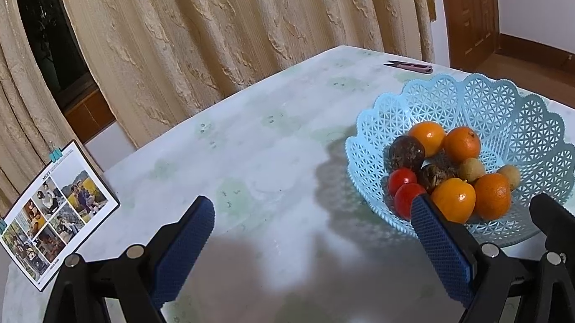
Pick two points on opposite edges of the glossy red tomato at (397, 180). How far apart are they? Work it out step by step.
Actual size ≈ 2.5 cm
Edges: (387, 187), (413, 171)
Size in the image = sqrt((413 - 387)^2 + (187 - 171)^2) = 31 px
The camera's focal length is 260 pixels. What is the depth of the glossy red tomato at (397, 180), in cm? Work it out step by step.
Distance from the camera = focal length * actual size / size in the image = 260 * 2.5 / 31 = 21.0 cm
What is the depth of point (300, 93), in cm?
46.4
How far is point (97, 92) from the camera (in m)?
0.556
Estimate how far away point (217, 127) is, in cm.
44.8
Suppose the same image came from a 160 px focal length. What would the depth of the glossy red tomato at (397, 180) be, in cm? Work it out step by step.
Distance from the camera = focal length * actual size / size in the image = 160 * 2.5 / 31 = 12.9 cm
